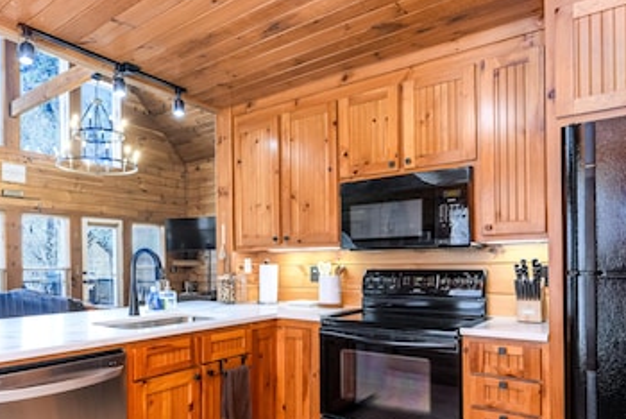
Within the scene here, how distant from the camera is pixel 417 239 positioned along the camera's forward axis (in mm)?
2940

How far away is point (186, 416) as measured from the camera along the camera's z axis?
2.24m

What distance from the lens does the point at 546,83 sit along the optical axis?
2393 mm

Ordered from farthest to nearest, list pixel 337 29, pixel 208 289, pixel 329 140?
1. pixel 208 289
2. pixel 329 140
3. pixel 337 29

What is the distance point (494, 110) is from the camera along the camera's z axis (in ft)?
9.41

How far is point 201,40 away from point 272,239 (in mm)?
1445

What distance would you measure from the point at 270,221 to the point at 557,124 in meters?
1.89

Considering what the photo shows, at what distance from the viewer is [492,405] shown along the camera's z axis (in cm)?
235

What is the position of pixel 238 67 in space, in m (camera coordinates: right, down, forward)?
(-0.51, -0.91, 3.16)

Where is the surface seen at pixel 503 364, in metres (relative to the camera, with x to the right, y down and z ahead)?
(0.89, 0.76, 2.36)

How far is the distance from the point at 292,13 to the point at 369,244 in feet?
4.65

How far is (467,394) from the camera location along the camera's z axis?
7.84 ft

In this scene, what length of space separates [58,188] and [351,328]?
550 centimetres

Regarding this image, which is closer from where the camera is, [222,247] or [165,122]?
[222,247]

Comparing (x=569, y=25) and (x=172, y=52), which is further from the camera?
(x=172, y=52)

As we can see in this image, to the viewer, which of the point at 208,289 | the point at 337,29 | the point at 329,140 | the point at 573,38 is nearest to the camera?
the point at 573,38

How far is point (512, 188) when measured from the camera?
9.10 feet

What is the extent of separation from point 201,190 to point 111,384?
22.4ft

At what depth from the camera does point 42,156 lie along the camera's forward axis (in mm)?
6232

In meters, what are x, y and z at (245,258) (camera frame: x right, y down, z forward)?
(-0.57, 0.42, 3.80)

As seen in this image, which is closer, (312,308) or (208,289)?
(312,308)

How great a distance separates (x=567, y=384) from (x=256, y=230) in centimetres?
221

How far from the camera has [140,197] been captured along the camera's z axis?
298 inches
